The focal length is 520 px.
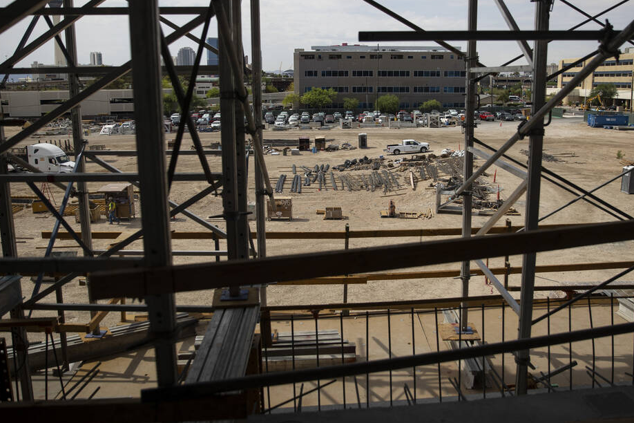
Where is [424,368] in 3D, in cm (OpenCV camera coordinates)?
(151, 218, 727)

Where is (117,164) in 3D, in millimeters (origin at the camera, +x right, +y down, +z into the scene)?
(-13485, -3241, 35788)

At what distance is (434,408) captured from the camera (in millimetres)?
3327

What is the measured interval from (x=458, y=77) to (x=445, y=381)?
74.6 metres

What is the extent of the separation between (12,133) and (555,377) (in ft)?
209

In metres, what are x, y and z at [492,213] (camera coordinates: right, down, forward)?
(7.63, 0.10, 22.20)

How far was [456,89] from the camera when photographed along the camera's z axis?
3015 inches

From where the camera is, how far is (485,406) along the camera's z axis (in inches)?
132

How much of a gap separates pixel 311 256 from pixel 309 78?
77.6 m

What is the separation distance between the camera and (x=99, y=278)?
206 centimetres

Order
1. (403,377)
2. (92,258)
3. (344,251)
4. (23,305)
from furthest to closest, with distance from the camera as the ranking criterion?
(403,377), (23,305), (92,258), (344,251)

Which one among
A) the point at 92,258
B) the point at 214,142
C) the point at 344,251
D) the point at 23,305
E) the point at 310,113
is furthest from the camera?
the point at 310,113

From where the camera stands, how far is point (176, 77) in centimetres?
300

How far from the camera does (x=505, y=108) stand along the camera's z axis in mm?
74262

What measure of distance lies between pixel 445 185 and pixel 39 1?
2482 centimetres

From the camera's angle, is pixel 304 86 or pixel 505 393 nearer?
pixel 505 393

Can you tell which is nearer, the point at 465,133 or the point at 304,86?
the point at 465,133

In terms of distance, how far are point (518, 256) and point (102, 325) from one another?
1187 cm

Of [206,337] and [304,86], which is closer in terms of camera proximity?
[206,337]

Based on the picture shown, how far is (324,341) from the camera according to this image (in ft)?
24.5

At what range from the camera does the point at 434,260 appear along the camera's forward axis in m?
2.21

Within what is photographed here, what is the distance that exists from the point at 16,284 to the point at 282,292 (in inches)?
350

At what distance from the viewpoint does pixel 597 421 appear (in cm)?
304
